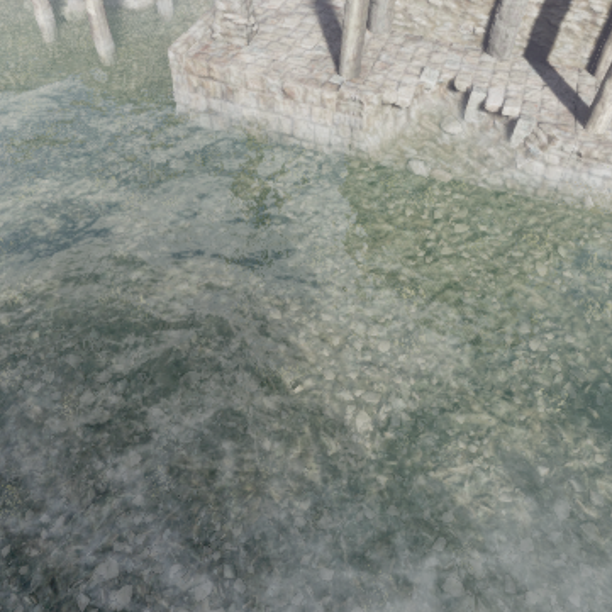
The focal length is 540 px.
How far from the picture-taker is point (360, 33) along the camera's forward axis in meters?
9.54

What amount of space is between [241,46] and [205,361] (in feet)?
22.2

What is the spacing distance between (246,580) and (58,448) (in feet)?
9.91

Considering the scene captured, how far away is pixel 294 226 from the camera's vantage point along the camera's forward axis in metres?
9.89

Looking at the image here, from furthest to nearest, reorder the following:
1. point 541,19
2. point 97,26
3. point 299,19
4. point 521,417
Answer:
point 97,26 → point 299,19 → point 541,19 → point 521,417

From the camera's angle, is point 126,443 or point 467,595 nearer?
point 467,595

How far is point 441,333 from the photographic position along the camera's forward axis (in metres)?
8.48

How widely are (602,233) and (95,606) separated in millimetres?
9445

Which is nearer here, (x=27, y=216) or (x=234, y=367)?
(x=234, y=367)

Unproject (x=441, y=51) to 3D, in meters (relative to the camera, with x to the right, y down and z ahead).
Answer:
(2.89, -5.44, 10.96)

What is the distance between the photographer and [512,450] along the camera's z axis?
24.4 feet

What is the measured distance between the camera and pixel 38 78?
12.9 metres

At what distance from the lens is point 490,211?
9.98 meters

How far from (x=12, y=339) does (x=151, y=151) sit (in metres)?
4.83

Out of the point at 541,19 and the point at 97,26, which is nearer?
the point at 541,19

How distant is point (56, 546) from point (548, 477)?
6074 millimetres

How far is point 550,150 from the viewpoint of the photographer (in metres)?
9.37

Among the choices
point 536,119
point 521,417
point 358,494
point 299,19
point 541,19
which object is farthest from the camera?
point 299,19

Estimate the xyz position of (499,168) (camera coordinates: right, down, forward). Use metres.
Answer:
(3.69, -2.66, 10.08)

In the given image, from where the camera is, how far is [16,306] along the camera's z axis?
8.87 metres

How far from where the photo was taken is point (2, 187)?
10658 mm

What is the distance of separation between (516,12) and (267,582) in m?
10.6

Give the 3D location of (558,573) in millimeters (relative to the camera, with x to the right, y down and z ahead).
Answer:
(2897, 3010, 6570)
